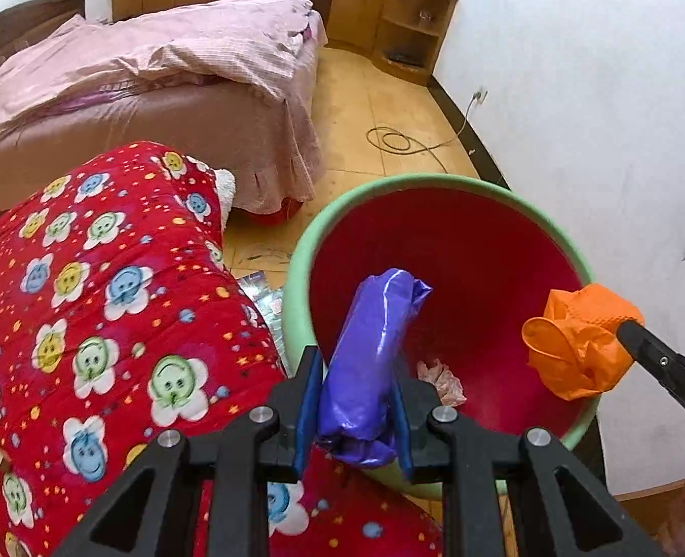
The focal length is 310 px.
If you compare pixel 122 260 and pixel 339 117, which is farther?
pixel 339 117

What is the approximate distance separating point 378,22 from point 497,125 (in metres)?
1.644

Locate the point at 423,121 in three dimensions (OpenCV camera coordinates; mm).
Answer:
(454, -896, 1581)

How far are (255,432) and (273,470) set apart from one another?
0.011 m

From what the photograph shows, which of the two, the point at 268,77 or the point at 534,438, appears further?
the point at 268,77

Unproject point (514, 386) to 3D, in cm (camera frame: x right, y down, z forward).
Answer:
(18.0, 11.5, 27.8)

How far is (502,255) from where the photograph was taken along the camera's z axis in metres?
0.273

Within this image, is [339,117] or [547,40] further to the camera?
[339,117]

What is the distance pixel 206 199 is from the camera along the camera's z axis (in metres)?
0.348

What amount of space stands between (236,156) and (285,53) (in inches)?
11.14

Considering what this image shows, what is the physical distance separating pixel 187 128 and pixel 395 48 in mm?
2207

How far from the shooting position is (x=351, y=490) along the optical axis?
0.123m

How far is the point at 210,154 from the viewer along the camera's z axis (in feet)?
2.184

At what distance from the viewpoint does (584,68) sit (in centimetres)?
60.6

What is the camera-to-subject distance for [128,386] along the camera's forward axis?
133mm

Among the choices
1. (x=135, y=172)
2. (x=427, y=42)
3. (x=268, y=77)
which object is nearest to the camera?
(x=135, y=172)

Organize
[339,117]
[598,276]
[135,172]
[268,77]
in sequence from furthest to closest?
[339,117] > [598,276] > [268,77] > [135,172]

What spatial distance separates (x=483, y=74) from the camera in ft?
4.081

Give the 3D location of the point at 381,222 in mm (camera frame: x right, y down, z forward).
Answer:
(31, -46, 249)

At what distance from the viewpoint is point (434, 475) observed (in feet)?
0.210

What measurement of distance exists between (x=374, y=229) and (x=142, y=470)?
0.746ft

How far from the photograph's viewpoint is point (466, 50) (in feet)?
4.531

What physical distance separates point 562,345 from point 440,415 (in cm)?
10.6
